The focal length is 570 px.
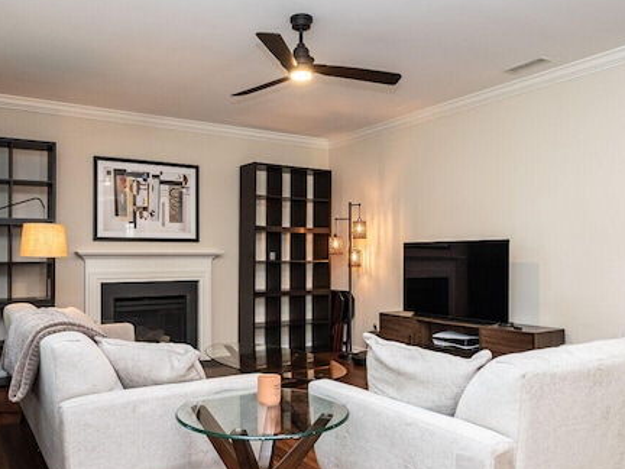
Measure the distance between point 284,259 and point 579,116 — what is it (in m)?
3.30

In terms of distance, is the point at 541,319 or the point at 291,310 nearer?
the point at 541,319

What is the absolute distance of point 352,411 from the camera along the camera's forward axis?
218 cm

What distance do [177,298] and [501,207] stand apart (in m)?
3.19

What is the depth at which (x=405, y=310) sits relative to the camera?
18.2 feet

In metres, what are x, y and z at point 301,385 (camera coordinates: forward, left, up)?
(3.47, 0.07, -0.93)

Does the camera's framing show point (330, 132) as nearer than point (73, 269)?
No

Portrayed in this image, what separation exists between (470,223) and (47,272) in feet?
12.4

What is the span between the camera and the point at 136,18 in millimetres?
3424

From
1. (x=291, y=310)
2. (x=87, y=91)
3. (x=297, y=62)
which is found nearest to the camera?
(x=297, y=62)

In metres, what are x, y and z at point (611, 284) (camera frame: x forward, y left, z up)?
(4.17, -2.09, -0.36)

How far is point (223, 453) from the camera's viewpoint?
198 centimetres

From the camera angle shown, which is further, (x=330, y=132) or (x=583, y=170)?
(x=330, y=132)

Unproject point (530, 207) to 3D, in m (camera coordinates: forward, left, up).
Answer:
(4.74, -1.72, 0.20)

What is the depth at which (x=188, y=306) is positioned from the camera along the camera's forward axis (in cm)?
583

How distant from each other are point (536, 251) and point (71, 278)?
4065 millimetres

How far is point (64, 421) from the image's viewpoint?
2051mm

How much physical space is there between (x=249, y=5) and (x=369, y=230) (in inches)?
135

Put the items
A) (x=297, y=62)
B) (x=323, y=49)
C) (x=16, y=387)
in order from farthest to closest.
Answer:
1. (x=323, y=49)
2. (x=297, y=62)
3. (x=16, y=387)

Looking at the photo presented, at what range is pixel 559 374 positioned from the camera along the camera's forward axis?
1.82m

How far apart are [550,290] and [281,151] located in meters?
3.35

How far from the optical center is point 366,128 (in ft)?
20.7

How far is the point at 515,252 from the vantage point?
483 centimetres
